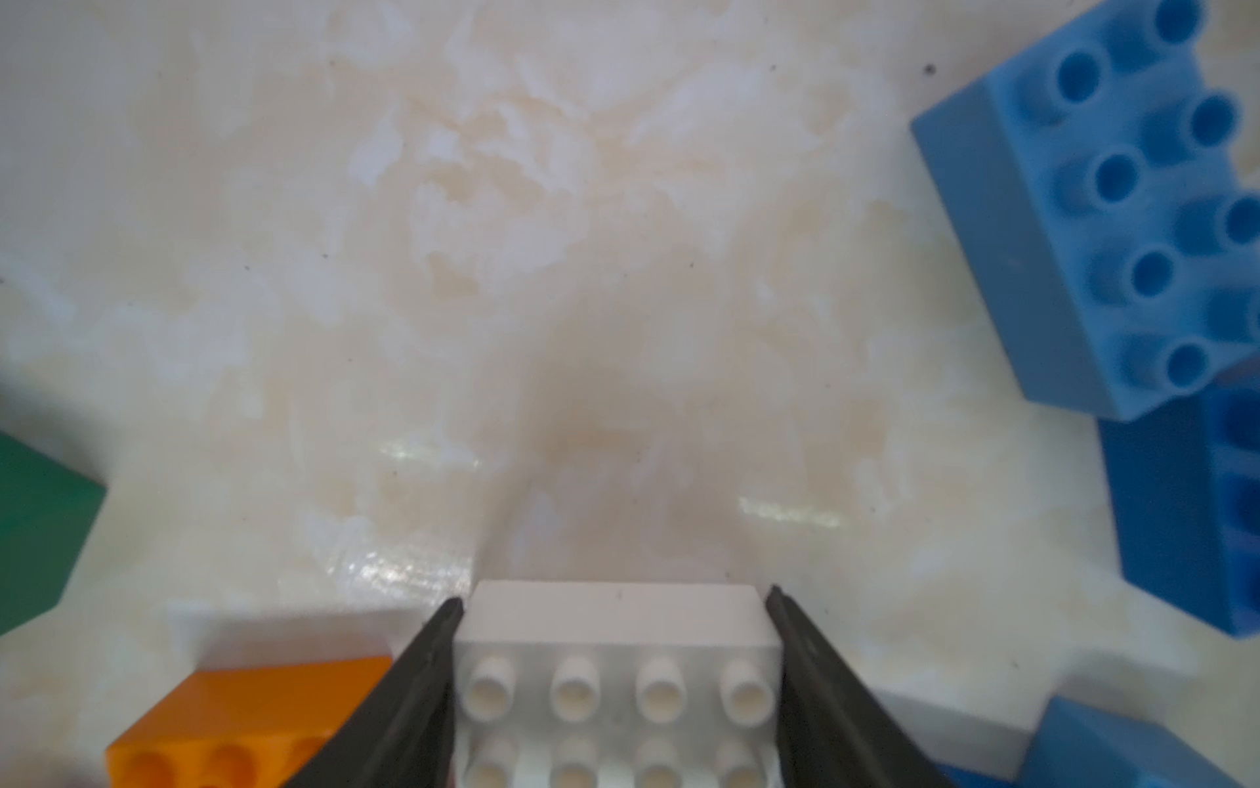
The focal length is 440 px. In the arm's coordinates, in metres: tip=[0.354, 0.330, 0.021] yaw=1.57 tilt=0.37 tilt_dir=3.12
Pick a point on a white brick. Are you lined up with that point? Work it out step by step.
White brick: pixel (616, 656)
Where the gripper would land: (619, 633)
Error right in the picture ≈ -0.001 m
Error up in the picture ≈ 0.009 m, ignoring height (the point only appears below the landing spot because of the viewpoint)
Picture right, in the arm's axes = (cos(yaw), sin(yaw)) = (cos(1.57), sin(1.57)) = (0.001, 1.000)
Picture up, in the arm's axes = (-sin(yaw), cos(yaw)) = (-1.000, 0.001)
Move = error right × picture right + error up × picture up = -0.001 × (0.001, 1.000) + 0.009 × (-1.000, 0.001) = (-0.009, -0.001) m
Goal = tip + move = (0.354, 0.330) + (-0.009, -0.001) = (0.345, 0.329) m
Length of the move = √((-0.009)² + (-0.001)²) = 0.009 m
Lined up (within 0.02 m)? 0.009 < 0.02, so yes
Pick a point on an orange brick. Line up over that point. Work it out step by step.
Orange brick: pixel (252, 722)
Where the gripper would land: (619, 633)
Error right in the picture ≈ -0.073 m
Error up in the picture ≈ -0.012 m
Picture right, in the arm's axes = (cos(yaw), sin(yaw)) = (cos(1.57), sin(1.57)) = (0.001, 1.000)
Picture up, in the arm's axes = (-sin(yaw), cos(yaw)) = (-1.000, 0.001)
Move = error right × picture right + error up × picture up = -0.073 × (0.001, 1.000) + (-0.012) × (-1.000, 0.001) = (0.012, -0.073) m
Goal = tip + move = (0.354, 0.330) + (0.012, -0.073) = (0.366, 0.257) m
Length of the move = √(0.012² + (-0.073)²) = 0.074 m
Lined up to begin with (within 0.02 m)? 0.074 ≥ 0.02, so no
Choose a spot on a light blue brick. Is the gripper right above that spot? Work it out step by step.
Light blue brick: pixel (1104, 219)
Where the gripper would land: (619, 633)
Error right in the picture ≈ 0.083 m
Error up in the picture ≈ 0.079 m
Picture right, in the arm's axes = (cos(yaw), sin(yaw)) = (cos(1.57), sin(1.57)) = (0.001, 1.000)
Picture up, in the arm's axes = (-sin(yaw), cos(yaw)) = (-1.000, 0.001)
Move = error right × picture right + error up × picture up = 0.083 × (0.001, 1.000) + 0.079 × (-1.000, 0.001) = (-0.079, 0.083) m
Goal = tip + move = (0.354, 0.330) + (-0.079, 0.083) = (0.275, 0.413) m
Length of the move = √((-0.079)² + 0.083²) = 0.115 m
Lined up (within 0.02 m)? 0.115 ≥ 0.02, so no
